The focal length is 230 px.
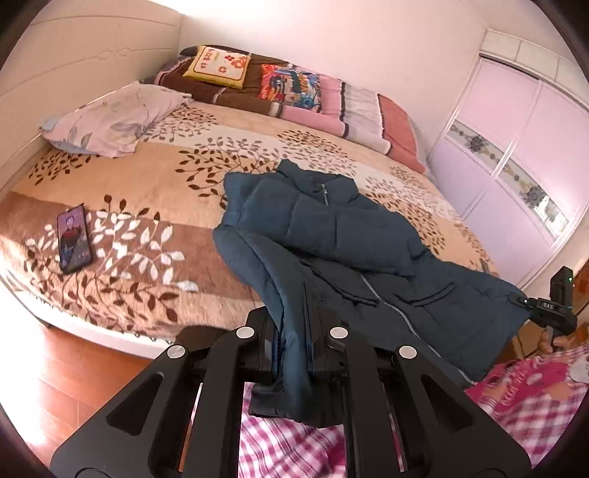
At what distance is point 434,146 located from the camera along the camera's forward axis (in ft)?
6.640

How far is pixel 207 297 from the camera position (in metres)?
0.325

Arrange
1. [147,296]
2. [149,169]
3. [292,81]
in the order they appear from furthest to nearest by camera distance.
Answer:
1. [292,81]
2. [149,169]
3. [147,296]

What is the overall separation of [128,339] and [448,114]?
288.9 centimetres

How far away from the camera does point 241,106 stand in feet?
3.352

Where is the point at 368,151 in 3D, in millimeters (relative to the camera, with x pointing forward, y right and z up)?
(1240, 470, 514)

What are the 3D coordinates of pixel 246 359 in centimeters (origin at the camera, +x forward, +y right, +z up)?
(7.1, -1.6, -4.4)

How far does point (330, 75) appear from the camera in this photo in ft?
4.760

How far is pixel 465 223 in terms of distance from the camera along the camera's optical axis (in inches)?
43.69

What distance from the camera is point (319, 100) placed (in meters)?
1.220

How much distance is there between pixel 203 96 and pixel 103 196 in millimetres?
872

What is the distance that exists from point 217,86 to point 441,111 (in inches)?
86.88

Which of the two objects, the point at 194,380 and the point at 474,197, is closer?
the point at 194,380

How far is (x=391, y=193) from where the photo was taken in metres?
0.880

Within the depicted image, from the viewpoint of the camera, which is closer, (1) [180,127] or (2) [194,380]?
(2) [194,380]

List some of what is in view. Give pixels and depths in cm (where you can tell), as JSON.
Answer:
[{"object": "phone", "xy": [73, 239]}, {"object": "wardrobe", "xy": [515, 164]}, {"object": "dark blue quilted jacket", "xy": [353, 253]}, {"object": "bed", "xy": [155, 176], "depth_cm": 45.7}]

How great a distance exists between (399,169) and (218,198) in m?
1.191

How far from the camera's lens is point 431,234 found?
2.487 ft
